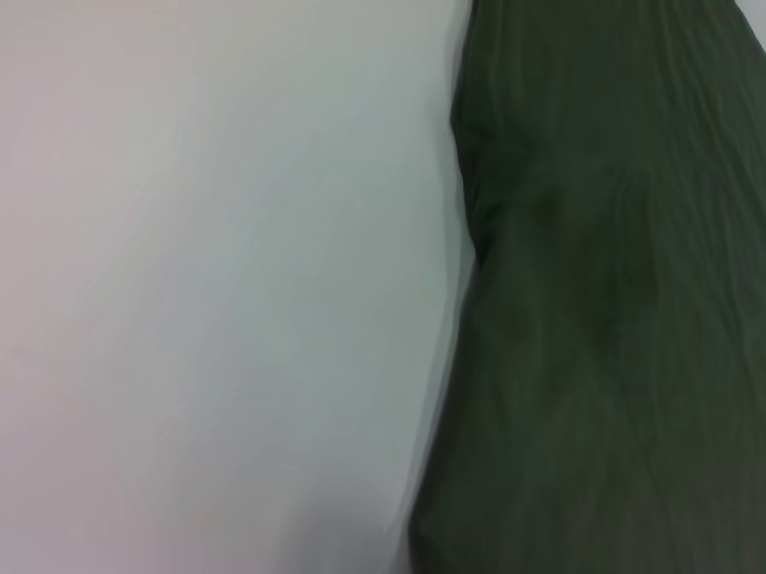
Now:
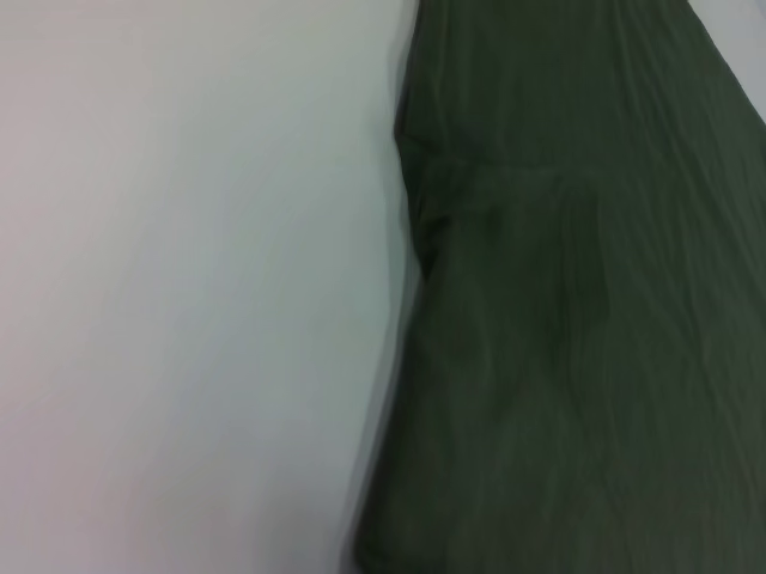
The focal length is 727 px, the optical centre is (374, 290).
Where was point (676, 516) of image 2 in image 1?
[717, 505]
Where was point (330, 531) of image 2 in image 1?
[395, 505]
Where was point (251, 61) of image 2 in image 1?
[320, 49]
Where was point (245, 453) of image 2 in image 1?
[317, 427]
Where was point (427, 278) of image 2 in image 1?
[482, 264]
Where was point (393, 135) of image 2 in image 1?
[449, 124]
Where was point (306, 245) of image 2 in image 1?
[371, 229]
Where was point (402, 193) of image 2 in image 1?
[459, 180]
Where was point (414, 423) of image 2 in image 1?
[471, 405]
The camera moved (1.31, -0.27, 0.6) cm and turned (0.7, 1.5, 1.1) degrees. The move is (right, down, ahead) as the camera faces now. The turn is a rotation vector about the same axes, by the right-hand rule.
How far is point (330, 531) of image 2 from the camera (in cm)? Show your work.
Same point in image 1: (395, 505)
Lens distortion: small
With the camera's turn undone = (395, 505) rotated by (-0.7, -1.5, -1.1) degrees = (380, 514)
Parallax in x = 380 - 330 = 50 px
Pixels from centre = 380 - 374 = 6 px
Depth = (focal length * move right - pixels from centre * move ahead) / parallax = (727 * 1.31 - 6 * 0.6) / 50 = (952.37 - 3.6) / 50 = 948.77 / 50 = 19.0 cm
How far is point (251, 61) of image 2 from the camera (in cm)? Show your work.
Same point in image 1: (320, 49)
Lens distortion: small
With the camera's turn undone = (320, 49) rotated by (-0.7, -1.5, -1.1) degrees = (297, 60)
Parallax in x = 297 - 251 = 46 px
Pixels from centre = 297 - 374 = -77 px
Depth = (focal length * move right - pixels from centre * move ahead) / parallax = (727 * 1.31 - (-77) * 0.6) / 46 = (952.37 - (-46.2)) / 46 = 998.57 / 46 = 21.7 cm
